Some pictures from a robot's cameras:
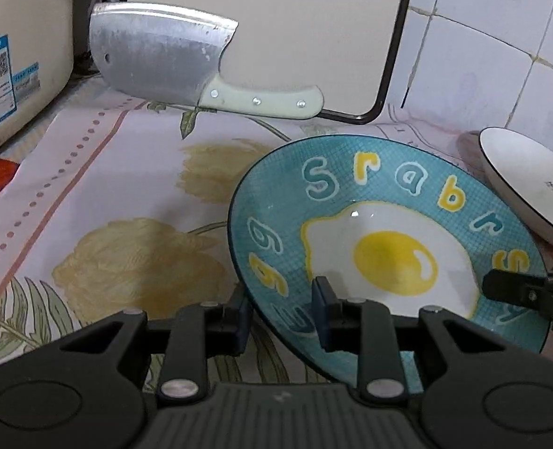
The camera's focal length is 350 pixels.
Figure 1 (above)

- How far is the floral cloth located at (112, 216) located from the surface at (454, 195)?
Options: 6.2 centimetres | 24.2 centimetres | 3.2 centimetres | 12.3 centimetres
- 24.2 centimetres
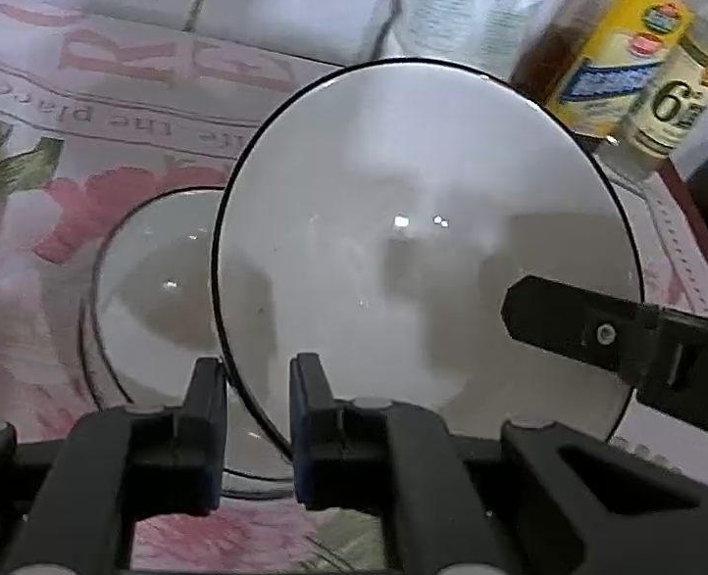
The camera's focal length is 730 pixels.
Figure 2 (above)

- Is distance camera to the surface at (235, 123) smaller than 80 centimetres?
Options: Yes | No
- Yes
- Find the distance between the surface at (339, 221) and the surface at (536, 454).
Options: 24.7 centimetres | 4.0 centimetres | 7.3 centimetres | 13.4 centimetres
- 13.4 centimetres
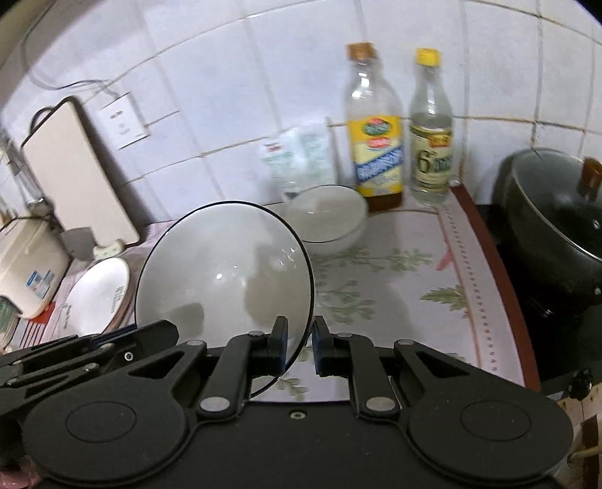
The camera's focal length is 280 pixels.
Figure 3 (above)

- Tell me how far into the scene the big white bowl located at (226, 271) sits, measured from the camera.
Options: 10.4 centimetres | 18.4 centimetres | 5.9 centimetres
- 18.4 centimetres
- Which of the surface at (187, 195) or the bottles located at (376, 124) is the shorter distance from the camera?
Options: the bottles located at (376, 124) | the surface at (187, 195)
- the bottles located at (376, 124)
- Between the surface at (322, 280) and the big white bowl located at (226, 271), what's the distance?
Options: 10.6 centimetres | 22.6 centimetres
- 22.6 centimetres
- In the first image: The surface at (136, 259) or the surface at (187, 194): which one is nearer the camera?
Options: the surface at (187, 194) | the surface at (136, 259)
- the surface at (136, 259)
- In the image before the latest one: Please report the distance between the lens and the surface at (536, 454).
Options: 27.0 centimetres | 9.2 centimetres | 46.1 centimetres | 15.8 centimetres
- 9.2 centimetres
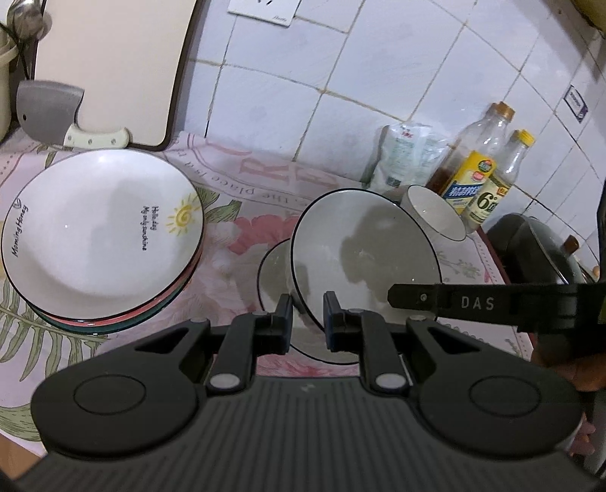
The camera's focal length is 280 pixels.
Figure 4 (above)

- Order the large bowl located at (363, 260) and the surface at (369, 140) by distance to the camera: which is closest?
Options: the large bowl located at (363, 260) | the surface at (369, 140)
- the large bowl located at (363, 260)
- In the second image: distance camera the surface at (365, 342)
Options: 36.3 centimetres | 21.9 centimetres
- 21.9 centimetres
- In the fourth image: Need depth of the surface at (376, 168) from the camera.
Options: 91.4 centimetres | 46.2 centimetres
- 46.2 centimetres
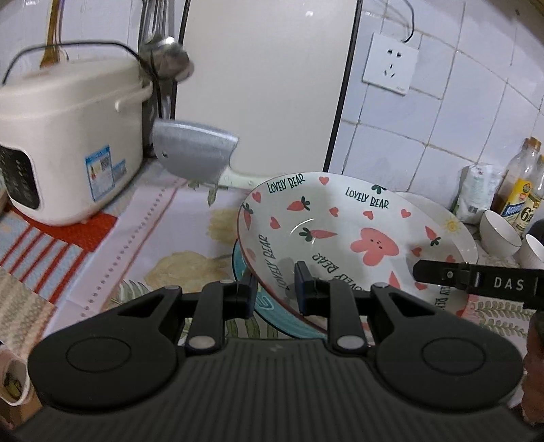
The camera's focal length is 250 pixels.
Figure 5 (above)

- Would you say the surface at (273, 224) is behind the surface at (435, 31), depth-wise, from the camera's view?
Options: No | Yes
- No
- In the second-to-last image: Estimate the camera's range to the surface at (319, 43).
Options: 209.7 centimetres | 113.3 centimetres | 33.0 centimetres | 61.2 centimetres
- 33.0 centimetres
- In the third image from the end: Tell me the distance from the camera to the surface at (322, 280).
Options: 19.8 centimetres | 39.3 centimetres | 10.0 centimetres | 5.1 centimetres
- 39.3 centimetres
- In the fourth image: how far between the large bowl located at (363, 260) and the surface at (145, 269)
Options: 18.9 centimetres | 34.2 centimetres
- 18.9 centimetres
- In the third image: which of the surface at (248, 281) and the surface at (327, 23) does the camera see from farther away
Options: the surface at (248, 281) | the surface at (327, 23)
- the surface at (327, 23)
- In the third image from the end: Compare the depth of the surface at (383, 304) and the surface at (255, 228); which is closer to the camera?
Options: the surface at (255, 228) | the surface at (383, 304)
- the surface at (255, 228)
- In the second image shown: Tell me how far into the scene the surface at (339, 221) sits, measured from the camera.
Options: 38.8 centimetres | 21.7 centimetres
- 21.7 centimetres
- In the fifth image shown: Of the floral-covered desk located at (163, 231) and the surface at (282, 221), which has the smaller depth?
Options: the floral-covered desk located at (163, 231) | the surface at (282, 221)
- the surface at (282, 221)
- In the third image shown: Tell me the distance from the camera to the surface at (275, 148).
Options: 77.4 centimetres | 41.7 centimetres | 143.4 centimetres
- 41.7 centimetres
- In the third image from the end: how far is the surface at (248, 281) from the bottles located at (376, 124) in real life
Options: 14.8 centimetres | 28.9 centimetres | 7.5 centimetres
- 28.9 centimetres
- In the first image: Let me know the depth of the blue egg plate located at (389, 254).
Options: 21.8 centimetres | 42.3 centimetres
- 21.8 centimetres
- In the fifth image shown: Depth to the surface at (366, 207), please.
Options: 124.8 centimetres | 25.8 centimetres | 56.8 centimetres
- 25.8 centimetres
